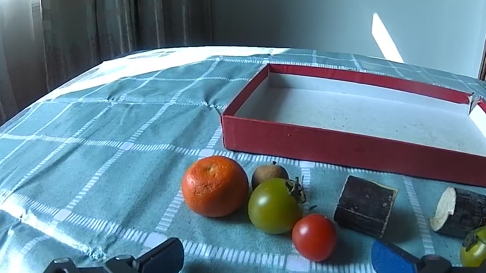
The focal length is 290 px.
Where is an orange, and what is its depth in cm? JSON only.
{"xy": [215, 185], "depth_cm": 17.3}
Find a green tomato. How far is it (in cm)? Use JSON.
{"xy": [273, 211], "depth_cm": 16.1}
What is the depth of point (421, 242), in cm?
17.2
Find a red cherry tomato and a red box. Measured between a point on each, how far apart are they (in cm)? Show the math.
Red cherry tomato: at (313, 238), depth ≈ 15.2 cm
Red box: at (378, 154), depth ≈ 22.3 cm
Offset across the image ≈ 8.1 cm
Depth offset = 22.3 - 15.2 = 7.1 cm
Total distance = √(offset across the image² + depth offset²) = √(8.1² + 7.1²) = 10.8 cm
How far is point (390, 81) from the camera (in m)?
0.36
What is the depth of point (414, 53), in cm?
96.4
